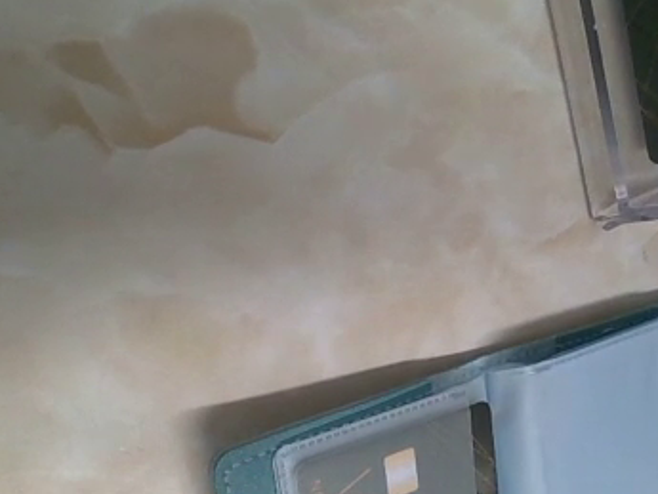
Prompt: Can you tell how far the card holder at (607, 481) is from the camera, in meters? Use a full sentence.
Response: Along the camera's viewing axis, the card holder at (607, 481) is 0.200 m out.

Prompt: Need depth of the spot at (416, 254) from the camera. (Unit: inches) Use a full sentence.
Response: In camera coordinates, the spot at (416, 254) has a depth of 7.2 in.

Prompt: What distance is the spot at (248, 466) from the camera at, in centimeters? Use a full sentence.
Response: The z-distance from the camera to the spot at (248, 466) is 15.3 cm.

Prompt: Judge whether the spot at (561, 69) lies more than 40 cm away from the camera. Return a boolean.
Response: False

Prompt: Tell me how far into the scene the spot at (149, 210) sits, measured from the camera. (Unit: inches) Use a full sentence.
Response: In camera coordinates, the spot at (149, 210) has a depth of 6.1 in.

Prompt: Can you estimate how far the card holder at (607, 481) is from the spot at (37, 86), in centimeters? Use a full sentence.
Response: The vector from the spot at (37, 86) to the card holder at (607, 481) has a length of 17.1 cm.

